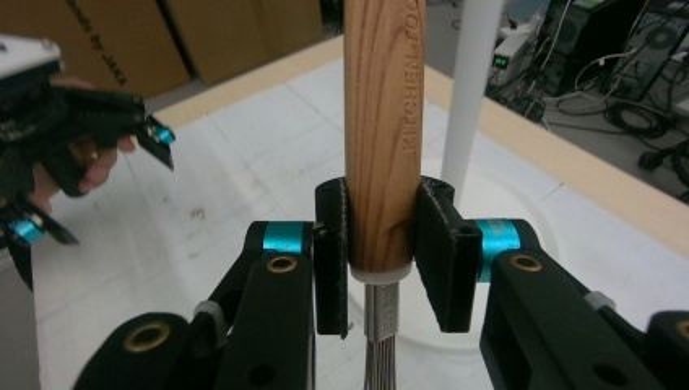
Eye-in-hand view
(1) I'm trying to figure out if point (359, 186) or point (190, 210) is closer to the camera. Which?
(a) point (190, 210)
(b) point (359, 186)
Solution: (b)
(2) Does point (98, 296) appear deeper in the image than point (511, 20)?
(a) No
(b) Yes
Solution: (a)
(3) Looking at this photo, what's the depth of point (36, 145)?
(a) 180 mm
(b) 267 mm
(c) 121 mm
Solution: (b)
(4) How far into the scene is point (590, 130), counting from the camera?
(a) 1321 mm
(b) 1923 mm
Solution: (a)
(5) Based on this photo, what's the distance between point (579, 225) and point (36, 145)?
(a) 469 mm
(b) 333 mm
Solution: (a)
